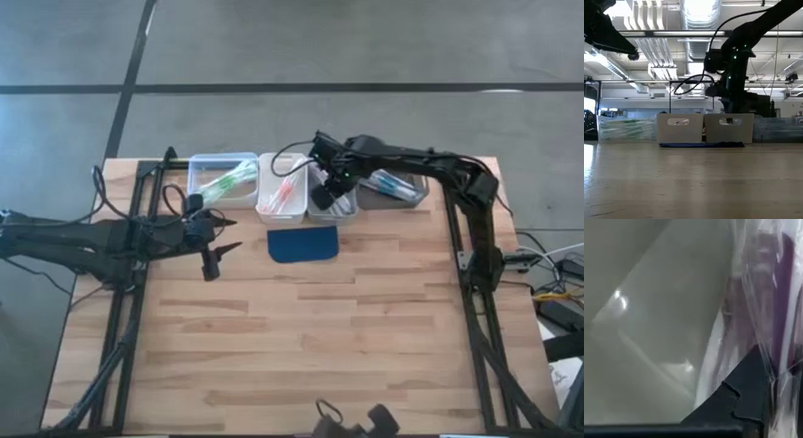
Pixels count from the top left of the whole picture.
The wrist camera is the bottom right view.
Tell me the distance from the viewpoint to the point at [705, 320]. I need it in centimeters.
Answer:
Estimated at 16.7 cm.
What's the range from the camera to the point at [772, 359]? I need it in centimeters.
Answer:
The camera is 8.9 cm from the point at [772, 359].
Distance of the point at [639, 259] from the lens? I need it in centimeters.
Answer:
The depth is 16.6 cm.
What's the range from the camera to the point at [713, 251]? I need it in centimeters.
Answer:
Approximately 16.0 cm.
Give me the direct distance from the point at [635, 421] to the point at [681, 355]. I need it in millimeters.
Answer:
I get 44 mm.
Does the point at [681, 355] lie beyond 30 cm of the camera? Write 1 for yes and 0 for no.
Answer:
0
